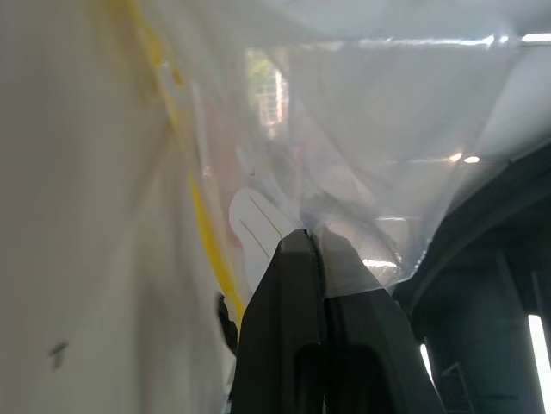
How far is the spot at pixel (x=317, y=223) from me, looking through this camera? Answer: 9.6 centimeters.
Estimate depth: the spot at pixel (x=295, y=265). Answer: It's roughly 7.3 centimeters from the lens.
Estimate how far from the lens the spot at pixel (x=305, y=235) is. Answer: I'd estimate 9.1 centimeters.
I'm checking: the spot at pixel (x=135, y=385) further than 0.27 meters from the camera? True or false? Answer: False.
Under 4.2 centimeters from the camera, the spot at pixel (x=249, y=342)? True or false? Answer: False.
